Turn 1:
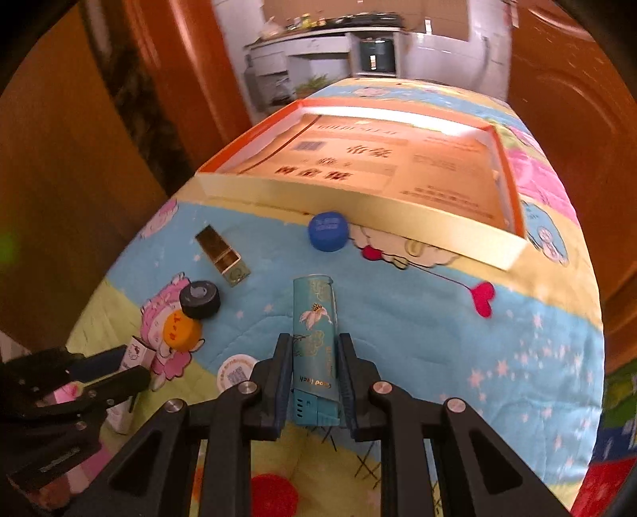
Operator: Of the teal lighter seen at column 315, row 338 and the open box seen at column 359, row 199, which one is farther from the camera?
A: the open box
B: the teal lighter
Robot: A
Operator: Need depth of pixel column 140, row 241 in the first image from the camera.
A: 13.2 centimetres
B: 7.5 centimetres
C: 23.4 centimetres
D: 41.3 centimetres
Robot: C
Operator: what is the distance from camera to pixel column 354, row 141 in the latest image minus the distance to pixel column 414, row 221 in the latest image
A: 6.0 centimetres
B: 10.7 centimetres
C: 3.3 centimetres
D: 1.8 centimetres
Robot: B
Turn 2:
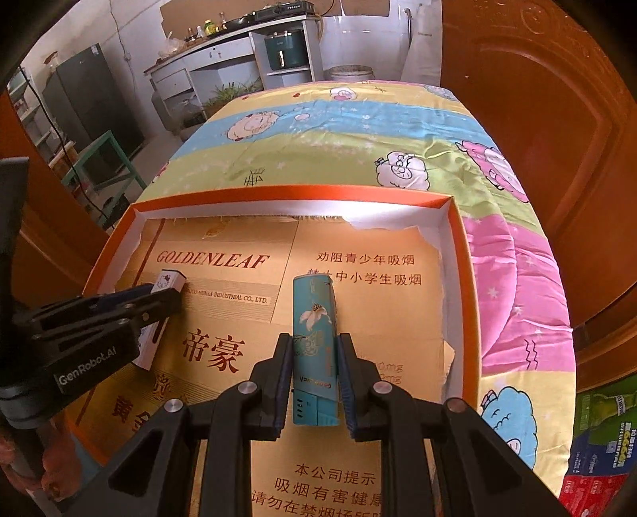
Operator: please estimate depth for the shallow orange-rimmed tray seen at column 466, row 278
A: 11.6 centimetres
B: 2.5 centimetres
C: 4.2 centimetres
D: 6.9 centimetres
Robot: A
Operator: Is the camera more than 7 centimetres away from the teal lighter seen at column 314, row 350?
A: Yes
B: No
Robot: A
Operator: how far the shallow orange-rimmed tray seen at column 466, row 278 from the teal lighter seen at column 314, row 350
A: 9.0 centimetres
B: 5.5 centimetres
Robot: A
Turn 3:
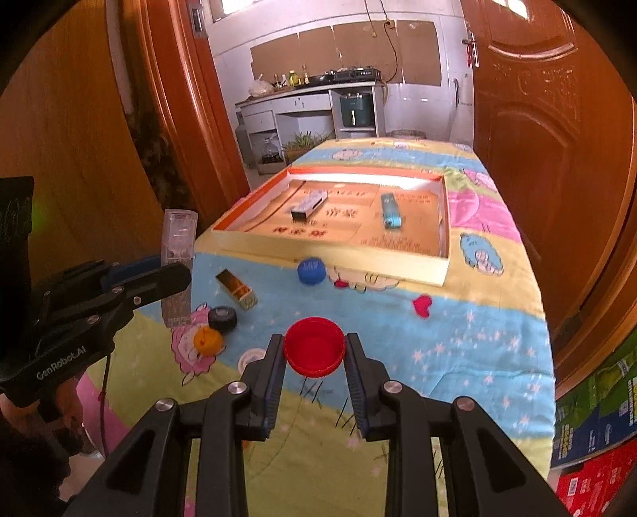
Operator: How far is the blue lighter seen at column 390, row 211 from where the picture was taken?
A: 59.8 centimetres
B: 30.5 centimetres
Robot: B
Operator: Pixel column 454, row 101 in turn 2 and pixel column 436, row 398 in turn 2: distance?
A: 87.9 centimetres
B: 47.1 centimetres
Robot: B
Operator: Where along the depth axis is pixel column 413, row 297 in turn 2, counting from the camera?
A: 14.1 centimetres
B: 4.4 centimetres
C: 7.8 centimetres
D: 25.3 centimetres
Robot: A
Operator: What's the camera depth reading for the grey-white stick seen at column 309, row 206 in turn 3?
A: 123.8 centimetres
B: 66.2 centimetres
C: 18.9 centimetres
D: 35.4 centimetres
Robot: D
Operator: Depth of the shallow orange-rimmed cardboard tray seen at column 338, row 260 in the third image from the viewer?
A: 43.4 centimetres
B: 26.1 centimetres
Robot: B
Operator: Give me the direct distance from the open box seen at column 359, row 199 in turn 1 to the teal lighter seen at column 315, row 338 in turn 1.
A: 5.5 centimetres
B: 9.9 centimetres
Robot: B
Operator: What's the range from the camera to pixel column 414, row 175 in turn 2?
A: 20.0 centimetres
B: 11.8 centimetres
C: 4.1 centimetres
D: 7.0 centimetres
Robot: A
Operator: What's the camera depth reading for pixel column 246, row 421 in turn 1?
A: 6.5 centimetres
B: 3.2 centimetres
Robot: A
